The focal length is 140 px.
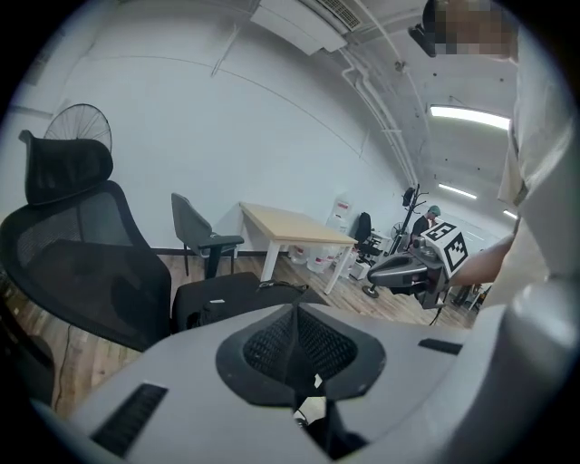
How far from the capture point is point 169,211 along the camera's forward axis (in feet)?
3.83

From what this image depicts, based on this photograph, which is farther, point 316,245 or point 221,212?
point 221,212

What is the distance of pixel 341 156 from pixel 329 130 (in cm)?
48.0

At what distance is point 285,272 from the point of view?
6.281ft

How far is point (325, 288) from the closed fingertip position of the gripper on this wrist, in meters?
1.81

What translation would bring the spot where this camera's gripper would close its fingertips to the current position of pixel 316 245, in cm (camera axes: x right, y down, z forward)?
(17.9, 3.5, 91.0)

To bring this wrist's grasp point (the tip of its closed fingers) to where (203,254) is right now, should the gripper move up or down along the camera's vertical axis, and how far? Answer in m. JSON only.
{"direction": "down", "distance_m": 0.098}

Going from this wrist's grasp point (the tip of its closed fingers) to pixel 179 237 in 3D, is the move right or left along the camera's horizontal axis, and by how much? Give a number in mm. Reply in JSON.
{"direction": "left", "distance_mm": 934}

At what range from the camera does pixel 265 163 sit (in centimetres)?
152.2

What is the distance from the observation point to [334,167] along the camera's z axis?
209.1cm

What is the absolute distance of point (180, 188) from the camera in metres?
1.15

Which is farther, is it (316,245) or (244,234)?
(244,234)

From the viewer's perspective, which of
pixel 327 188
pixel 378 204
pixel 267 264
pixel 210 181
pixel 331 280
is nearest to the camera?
pixel 267 264

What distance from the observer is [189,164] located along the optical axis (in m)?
1.11

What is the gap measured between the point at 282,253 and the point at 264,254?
1.259 ft

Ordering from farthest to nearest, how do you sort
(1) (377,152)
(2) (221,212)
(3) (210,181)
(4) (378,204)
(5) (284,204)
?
1. (4) (378,204)
2. (1) (377,152)
3. (5) (284,204)
4. (2) (221,212)
5. (3) (210,181)

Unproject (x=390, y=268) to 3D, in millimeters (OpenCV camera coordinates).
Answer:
(181, 65, 217)

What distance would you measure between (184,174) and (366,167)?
311.1 centimetres

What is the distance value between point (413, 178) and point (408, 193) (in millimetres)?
2806

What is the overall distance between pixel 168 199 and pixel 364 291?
114.62 inches

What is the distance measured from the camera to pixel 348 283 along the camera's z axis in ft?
6.81

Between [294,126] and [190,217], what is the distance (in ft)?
5.29

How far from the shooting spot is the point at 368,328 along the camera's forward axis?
0.06 m

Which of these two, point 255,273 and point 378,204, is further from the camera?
point 378,204

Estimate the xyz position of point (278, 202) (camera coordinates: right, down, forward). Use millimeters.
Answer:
(-182, -422, 1830)

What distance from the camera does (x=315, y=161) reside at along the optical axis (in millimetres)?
1869

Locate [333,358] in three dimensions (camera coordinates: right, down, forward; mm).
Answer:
(25, 76, 63)
